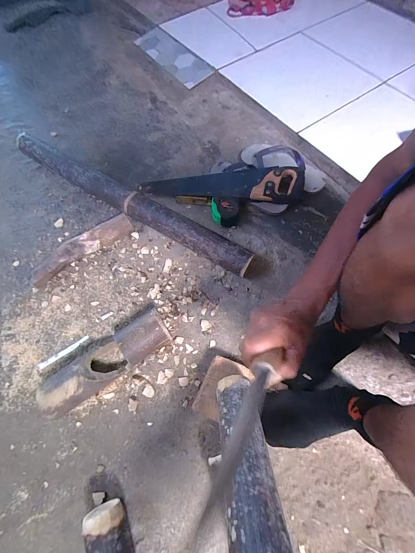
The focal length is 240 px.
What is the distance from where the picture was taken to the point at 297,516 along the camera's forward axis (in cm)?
43.1

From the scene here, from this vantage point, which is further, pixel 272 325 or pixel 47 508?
pixel 47 508

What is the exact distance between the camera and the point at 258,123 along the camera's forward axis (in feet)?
2.48

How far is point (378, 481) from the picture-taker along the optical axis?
1.468 ft

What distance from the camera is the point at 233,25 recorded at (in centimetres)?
89.0

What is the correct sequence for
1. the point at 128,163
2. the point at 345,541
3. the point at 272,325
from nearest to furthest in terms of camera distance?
1. the point at 272,325
2. the point at 345,541
3. the point at 128,163

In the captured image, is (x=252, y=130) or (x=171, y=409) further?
(x=252, y=130)

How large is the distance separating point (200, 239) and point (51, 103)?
77.9 centimetres

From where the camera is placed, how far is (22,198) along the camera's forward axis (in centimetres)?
70.2

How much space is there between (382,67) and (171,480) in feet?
4.68

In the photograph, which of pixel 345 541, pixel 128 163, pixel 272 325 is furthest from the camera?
pixel 128 163

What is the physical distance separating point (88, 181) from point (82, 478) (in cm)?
67.1

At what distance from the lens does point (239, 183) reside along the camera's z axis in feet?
2.18

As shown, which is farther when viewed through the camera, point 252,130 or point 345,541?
point 252,130

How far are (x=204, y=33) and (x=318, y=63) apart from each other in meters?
0.43

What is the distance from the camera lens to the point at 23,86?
34.46 inches

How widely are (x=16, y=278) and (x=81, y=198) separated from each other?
0.28m

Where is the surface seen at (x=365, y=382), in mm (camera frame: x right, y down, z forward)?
(335, 225, 508)

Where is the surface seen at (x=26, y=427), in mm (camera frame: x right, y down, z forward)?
(-367, 307, 486)

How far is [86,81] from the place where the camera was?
0.89 meters

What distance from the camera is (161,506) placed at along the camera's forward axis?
0.44 metres

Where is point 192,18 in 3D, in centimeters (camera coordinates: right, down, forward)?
(-5.8, -99.7, 92.8)

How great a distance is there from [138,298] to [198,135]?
560mm
